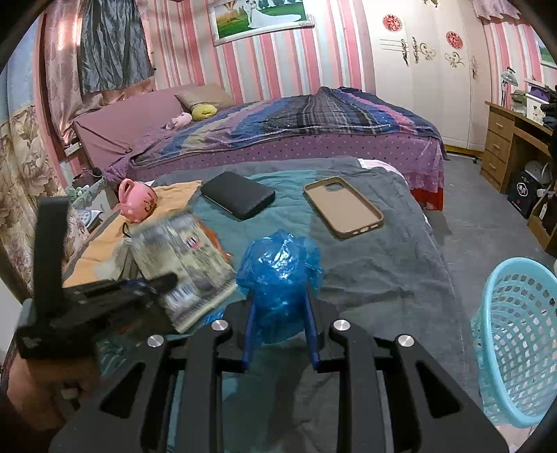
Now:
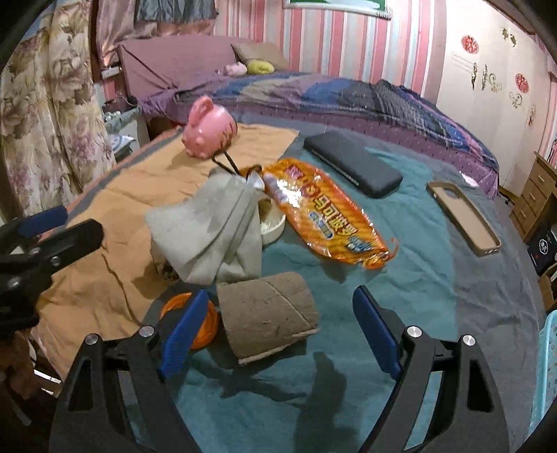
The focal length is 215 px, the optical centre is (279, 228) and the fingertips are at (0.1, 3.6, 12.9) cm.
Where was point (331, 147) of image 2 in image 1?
[217, 188]
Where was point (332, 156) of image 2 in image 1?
[215, 196]
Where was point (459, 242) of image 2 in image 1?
[321, 234]
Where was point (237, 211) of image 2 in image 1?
[127, 265]
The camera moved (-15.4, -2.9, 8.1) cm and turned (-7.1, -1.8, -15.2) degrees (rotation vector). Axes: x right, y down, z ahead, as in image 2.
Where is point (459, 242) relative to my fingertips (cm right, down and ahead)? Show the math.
Same point in image 1: (321, 234)
Lens distortion: too large to triangulate
Depth ≈ 19.2 cm
Right of the camera ≈ 21.9 cm
Down from the camera ≈ 1.7 cm
Offset = (right, down, depth) - fingertips = (21.9, 1.7, 19.2) - (0.1, 3.6, 12.9) = (21.8, -1.9, 6.3) cm
Would the fingertips close on that exact spot? no
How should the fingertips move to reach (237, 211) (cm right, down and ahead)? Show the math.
Same point in image 1: (127, 265)
Lens distortion: too large to triangulate
Depth ≈ 14.6 cm
Right of the camera = (x - centre x) · depth / focal length = (237 - 279) · 14.6 / 215 = -2.9 cm
Down from the camera = (y - centre y) · depth / focal length = (211 - 228) · 14.6 / 215 = -1.2 cm
Offset = (right, down, depth) - fingertips = (-2.9, -1.2, 14.6) - (0.1, 3.6, 12.9) = (-3.0, -4.8, 1.7) cm
Would the fingertips close on that exact spot? no
